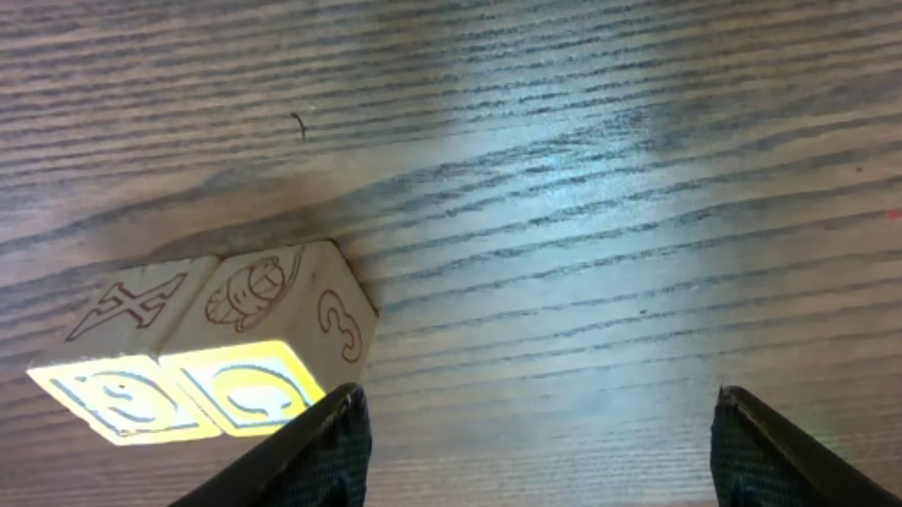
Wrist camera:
Measured from the fingertips, the block near (x=266, y=347) is 6 cm away.
